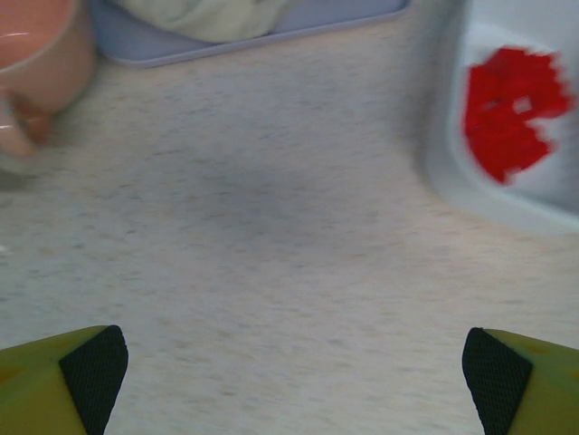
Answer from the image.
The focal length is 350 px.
Query: what depth is the spot at pixel 522,363 at
(A) 0.015 metres
(B) 0.071 metres
(C) 0.033 metres
Result: B
Query: Could you estimate how far the spot at pixel 32,71 is from the camera?
(A) 0.201 metres
(B) 0.111 metres
Result: A
Query: Could you estimate how far the spot at pixel 368,27 is from the camera?
(A) 0.349 metres
(B) 0.184 metres
(C) 0.097 metres
Result: A
Query: I need to know: is the spot at pixel 336,265 over 0.4 metres from the camera?
(A) No
(B) Yes
Result: A
Query: What is the depth value of the spot at pixel 35,195?
(A) 0.247 metres
(B) 0.395 metres
(C) 0.155 metres
(D) 0.097 metres
Result: A
Query: Give me the range from the camera to the spot at pixel 128,278.
(A) 0.157 metres
(B) 0.241 metres
Result: B
